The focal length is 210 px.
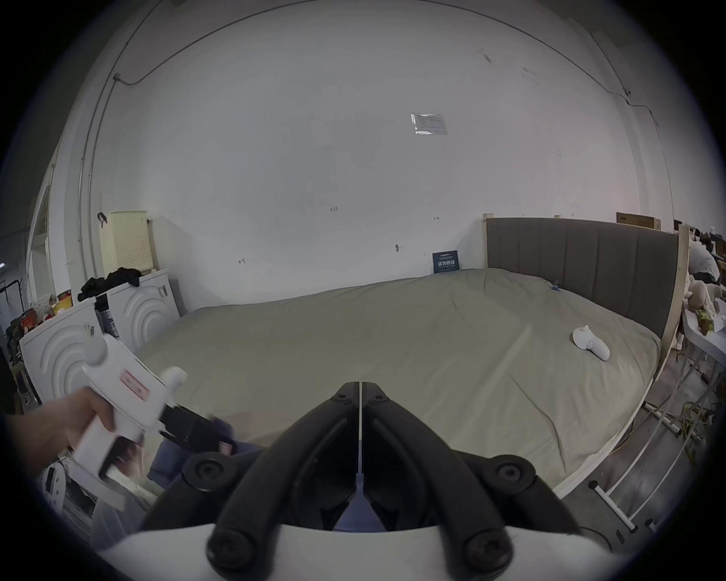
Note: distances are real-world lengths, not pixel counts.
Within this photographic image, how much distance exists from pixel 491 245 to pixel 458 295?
57.9 centimetres

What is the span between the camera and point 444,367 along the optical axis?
44.0 cm

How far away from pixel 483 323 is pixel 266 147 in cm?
144.9

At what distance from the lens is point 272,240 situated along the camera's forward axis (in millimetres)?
1203

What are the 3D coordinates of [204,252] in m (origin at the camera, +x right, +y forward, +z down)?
(-1.073, 1.187, -0.258)

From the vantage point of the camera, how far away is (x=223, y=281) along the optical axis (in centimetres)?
124.7

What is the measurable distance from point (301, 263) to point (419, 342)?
92.2 cm

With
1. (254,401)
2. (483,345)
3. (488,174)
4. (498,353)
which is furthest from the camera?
(488,174)

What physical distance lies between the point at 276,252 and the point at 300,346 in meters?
0.797

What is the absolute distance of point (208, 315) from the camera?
103.7 cm

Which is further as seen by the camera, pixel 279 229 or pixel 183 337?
pixel 279 229

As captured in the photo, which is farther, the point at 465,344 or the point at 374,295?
the point at 374,295

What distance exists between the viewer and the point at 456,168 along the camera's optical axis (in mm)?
1143

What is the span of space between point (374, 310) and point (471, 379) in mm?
489

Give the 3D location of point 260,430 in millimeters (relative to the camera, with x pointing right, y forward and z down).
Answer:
(-193, 318, 262)

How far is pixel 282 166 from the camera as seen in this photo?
3.579 ft

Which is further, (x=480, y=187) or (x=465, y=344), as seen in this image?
(x=480, y=187)

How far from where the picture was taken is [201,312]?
110.5 centimetres

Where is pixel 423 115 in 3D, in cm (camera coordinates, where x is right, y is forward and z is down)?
(38.4, 103.8, -112.2)

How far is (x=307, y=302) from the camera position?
3.470 feet

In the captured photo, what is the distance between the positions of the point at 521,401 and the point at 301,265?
1221 mm

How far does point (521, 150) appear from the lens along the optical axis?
109.4 cm

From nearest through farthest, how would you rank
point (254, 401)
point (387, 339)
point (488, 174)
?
point (254, 401), point (387, 339), point (488, 174)
